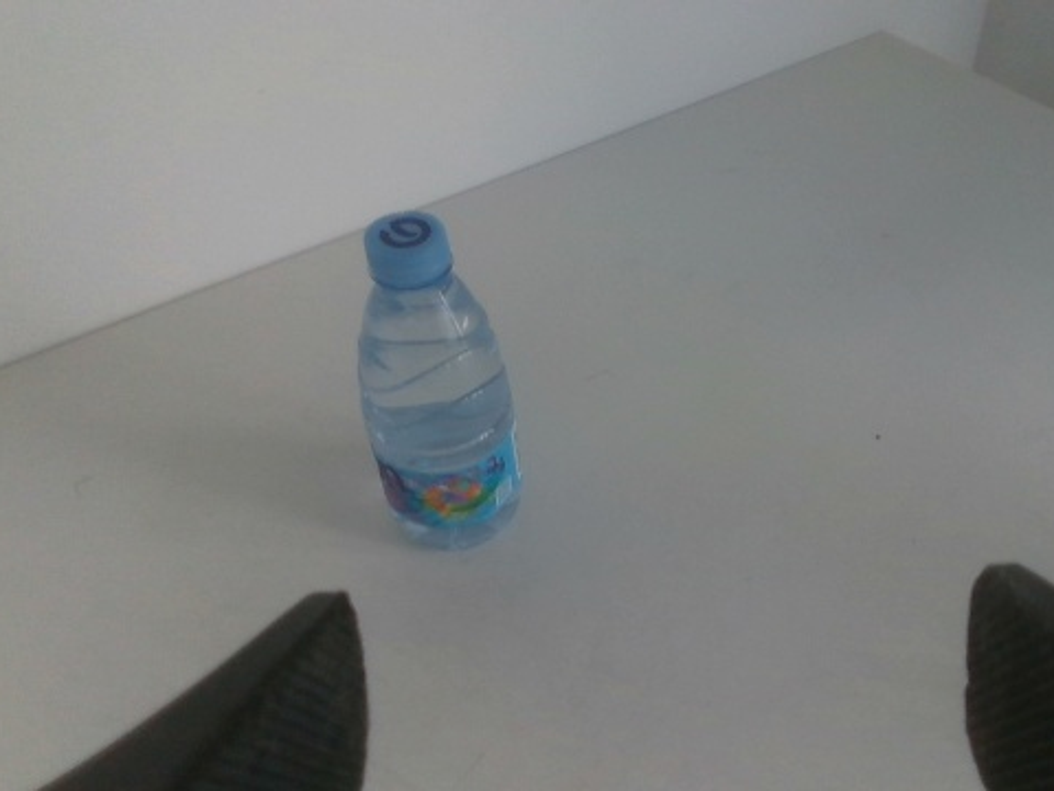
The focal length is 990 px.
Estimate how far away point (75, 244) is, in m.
0.561
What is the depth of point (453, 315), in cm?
40.8
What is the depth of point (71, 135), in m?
0.525
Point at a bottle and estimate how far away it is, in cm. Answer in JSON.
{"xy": [435, 392], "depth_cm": 41.5}
